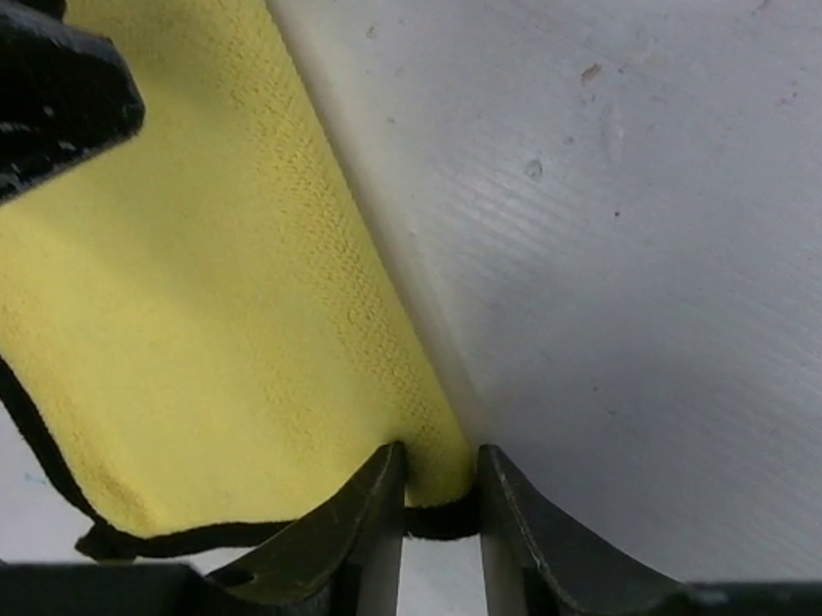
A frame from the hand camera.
Counting only the direction the gripper points, the yellow cloth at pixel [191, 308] is ahead of the jaw tips by 3.6 cm.
The arm's lateral step to align the jaws with the yellow cloth is 6.3 cm left.
